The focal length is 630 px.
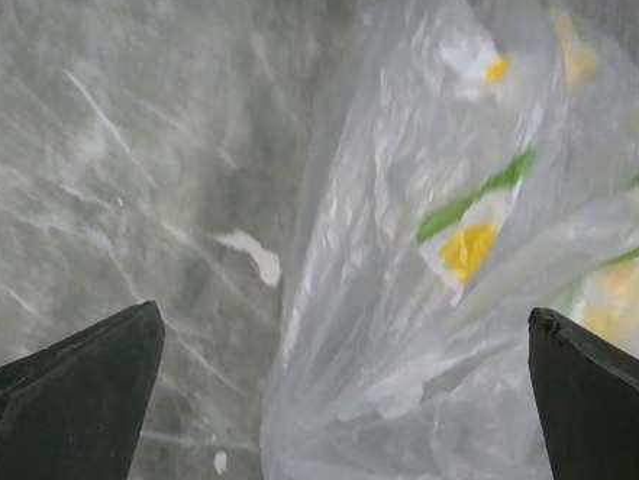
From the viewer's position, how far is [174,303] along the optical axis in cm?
25.0

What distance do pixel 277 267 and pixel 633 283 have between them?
0.138 meters

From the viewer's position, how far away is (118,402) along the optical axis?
0.128 metres

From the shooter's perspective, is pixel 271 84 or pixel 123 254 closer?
pixel 123 254

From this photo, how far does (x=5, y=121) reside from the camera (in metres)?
0.231

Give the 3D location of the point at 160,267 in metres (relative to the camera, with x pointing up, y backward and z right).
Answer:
(-0.011, -0.249, -0.061)

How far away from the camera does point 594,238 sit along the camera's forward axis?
0.205 metres

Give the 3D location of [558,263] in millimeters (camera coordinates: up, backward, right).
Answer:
(-8, -200, 78)

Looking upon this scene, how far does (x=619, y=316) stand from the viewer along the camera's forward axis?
0.197 meters

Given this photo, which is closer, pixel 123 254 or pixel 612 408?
pixel 612 408

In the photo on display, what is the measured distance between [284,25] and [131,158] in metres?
0.088

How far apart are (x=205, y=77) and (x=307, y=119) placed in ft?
0.152

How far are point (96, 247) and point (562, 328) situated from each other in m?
0.177

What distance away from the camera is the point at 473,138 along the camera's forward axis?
0.173m

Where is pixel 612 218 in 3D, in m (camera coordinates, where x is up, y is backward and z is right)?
(0.007, -0.211, 0.101)

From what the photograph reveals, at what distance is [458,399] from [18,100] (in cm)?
18.6

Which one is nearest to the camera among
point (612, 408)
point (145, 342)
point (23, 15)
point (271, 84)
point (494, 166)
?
point (612, 408)

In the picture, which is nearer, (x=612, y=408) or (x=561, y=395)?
(x=612, y=408)

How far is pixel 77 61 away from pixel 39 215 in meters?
0.059

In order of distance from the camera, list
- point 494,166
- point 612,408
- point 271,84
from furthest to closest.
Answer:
point 271,84 → point 494,166 → point 612,408

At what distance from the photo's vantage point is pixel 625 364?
10.2 centimetres

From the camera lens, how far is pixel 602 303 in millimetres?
197

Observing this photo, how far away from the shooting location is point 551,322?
0.428ft
